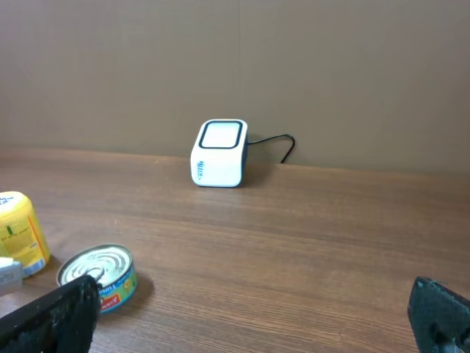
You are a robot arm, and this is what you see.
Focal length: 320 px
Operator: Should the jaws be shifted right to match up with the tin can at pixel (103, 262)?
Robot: No.
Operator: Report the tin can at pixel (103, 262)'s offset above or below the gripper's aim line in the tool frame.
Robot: Down 16.0 cm.
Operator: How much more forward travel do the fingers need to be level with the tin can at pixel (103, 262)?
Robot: 20.2 cm.
